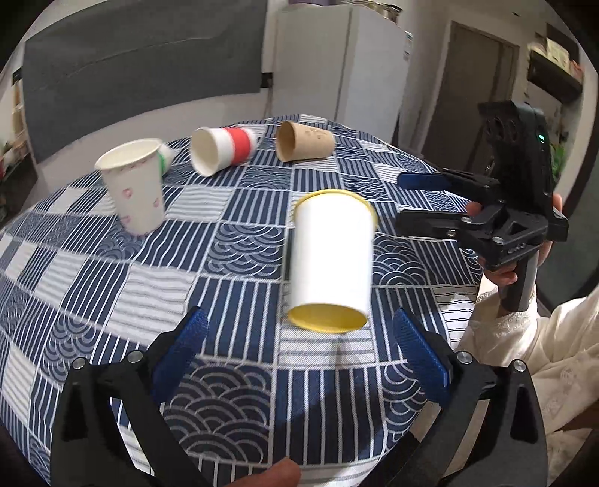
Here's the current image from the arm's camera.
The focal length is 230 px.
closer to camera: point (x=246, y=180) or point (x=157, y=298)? point (x=157, y=298)
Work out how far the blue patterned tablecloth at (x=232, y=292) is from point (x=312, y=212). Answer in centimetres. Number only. 9
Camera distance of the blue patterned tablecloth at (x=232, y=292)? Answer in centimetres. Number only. 18
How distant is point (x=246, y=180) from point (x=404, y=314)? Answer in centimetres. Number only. 28
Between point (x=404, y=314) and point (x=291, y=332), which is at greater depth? point (x=291, y=332)
